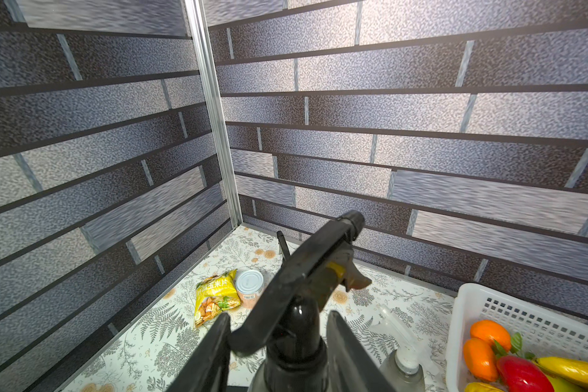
Measured at the fingertips, my distance to the translucent white nozzle near (396,325) is 32 centimetres.
